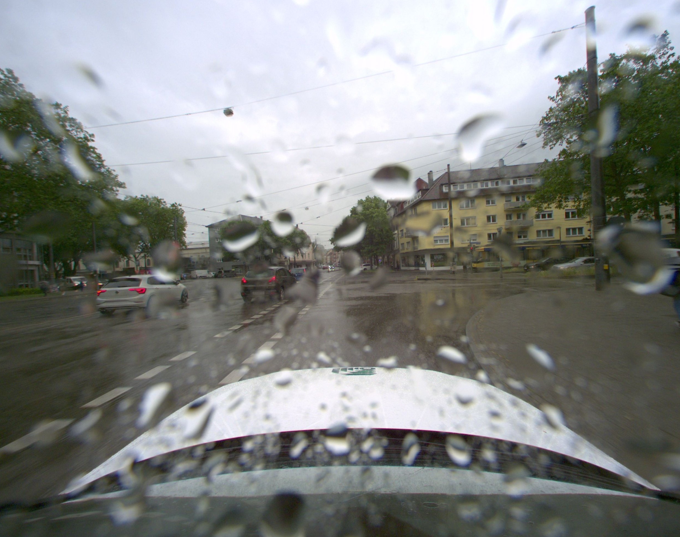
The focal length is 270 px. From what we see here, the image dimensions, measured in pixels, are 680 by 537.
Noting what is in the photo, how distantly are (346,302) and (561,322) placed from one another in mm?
7151

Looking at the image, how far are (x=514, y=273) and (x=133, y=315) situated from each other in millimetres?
30431

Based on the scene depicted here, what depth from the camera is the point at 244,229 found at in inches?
2442

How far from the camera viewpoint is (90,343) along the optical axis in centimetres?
921

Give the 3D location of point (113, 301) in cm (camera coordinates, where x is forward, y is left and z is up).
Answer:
(951, 780, -112)

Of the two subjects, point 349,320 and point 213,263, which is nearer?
point 349,320

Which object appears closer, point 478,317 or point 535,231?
point 478,317

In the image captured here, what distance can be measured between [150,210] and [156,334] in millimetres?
55321

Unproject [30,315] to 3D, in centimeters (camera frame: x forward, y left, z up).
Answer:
(1146, 1269, -190)

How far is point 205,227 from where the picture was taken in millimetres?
77969

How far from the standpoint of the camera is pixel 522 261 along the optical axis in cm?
2998

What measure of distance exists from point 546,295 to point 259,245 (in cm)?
6592

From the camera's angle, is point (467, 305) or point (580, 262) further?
point (580, 262)

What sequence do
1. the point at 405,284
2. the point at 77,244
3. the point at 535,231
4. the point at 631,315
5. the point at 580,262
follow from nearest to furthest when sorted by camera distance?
the point at 631,315 → the point at 405,284 → the point at 580,262 → the point at 535,231 → the point at 77,244

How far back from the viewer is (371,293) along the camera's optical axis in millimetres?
14062

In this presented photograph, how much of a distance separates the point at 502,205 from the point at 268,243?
5457cm

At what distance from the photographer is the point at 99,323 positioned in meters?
9.35

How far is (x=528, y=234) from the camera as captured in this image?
3939 centimetres

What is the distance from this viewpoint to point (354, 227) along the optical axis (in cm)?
5598

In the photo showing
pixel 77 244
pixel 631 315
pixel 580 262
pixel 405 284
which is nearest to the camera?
pixel 631 315

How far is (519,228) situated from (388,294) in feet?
121

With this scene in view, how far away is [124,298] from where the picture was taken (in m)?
9.67

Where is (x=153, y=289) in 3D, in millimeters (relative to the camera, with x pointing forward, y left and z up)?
(10638, 7235, -808)
